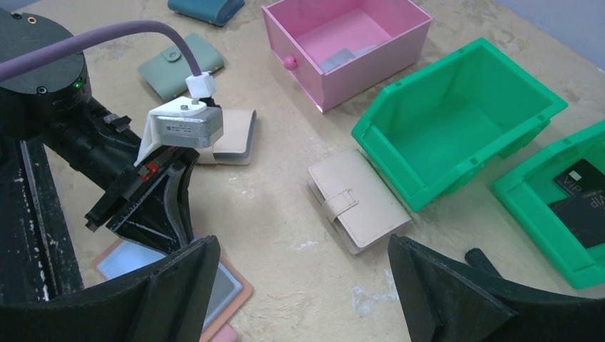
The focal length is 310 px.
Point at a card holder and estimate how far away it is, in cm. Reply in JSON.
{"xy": [165, 70], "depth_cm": 44.3}
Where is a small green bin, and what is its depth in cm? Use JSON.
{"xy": [456, 115], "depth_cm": 40.3}
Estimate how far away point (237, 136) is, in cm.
38.1
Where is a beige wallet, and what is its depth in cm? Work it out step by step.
Position in the image: (364, 211)
Edges: (327, 159), (382, 237)
Size in pixels = sqrt((382 - 327)^2 + (237 - 159)^2) = 95 px
Real size: about 10.3 cm
Distance = focal length * real size / size in pixels = 310 * 10.3 / 95 = 33.6 cm
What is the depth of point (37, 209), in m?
0.387
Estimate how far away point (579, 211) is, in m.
0.334
